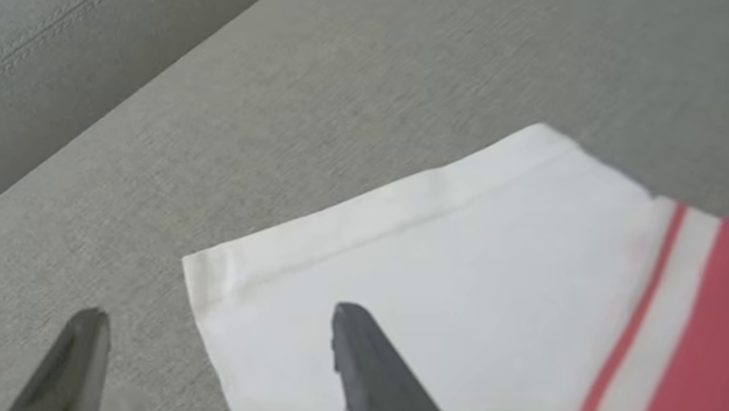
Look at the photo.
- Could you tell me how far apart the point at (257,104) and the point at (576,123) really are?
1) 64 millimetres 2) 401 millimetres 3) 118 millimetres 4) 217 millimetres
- 3
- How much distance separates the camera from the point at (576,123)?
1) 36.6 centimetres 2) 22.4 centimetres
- 2
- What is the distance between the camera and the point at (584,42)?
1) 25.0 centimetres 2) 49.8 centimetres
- 1
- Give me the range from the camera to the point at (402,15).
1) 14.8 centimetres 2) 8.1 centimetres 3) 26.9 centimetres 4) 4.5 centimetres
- 3
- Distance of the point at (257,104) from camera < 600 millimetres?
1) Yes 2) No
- 1
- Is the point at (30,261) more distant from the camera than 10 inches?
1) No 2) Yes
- 1
